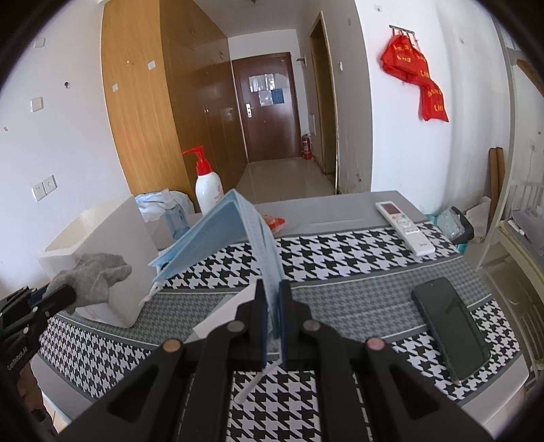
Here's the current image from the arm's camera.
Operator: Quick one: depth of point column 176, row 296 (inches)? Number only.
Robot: 12.4
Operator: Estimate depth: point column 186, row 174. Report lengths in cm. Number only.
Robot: 137.7
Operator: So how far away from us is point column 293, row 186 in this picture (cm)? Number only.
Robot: 256.5
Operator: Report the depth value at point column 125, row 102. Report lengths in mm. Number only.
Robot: 1023
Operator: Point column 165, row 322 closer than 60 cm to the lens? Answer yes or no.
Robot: yes
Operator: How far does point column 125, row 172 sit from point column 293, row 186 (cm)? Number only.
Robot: 190.4
